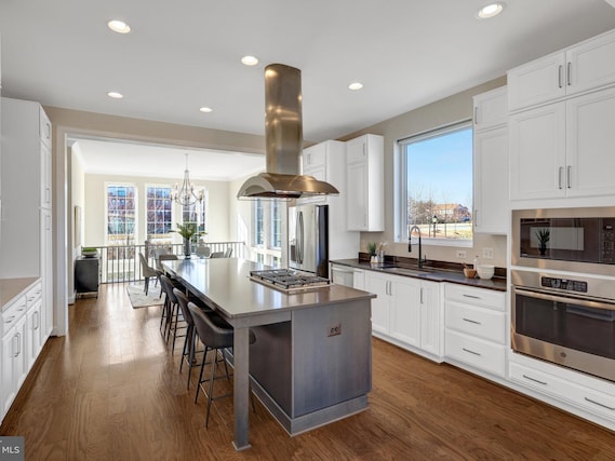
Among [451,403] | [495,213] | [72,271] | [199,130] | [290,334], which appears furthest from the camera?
[72,271]

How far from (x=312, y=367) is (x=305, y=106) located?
3176mm

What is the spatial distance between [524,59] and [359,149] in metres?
2.17

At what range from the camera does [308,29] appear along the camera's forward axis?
102 inches

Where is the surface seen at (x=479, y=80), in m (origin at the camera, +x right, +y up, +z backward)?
(1.76, 1.54, -3.55)

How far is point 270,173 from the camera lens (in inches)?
123

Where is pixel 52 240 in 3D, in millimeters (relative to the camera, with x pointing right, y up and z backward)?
(-3168, -122, -4102)

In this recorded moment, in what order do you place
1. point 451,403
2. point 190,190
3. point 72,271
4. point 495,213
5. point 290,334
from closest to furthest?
1. point 290,334
2. point 451,403
3. point 495,213
4. point 72,271
5. point 190,190

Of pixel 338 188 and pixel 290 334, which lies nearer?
pixel 290 334

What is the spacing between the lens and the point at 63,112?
13.7ft

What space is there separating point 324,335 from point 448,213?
2.53 m

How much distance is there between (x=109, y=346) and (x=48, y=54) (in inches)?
120

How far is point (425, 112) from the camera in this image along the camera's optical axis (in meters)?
4.26

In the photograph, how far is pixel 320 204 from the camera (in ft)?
16.9

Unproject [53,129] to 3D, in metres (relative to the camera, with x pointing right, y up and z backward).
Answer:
(-3.18, 1.27, -4.14)

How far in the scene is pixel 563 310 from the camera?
2.56 m

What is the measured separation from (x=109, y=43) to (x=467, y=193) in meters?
3.80

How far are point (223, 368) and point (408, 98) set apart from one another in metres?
3.62

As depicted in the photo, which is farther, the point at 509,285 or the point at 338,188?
the point at 338,188

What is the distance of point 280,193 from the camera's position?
3332mm

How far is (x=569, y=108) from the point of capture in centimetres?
254

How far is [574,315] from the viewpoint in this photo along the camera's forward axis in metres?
2.50

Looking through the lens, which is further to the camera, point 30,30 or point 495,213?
point 495,213
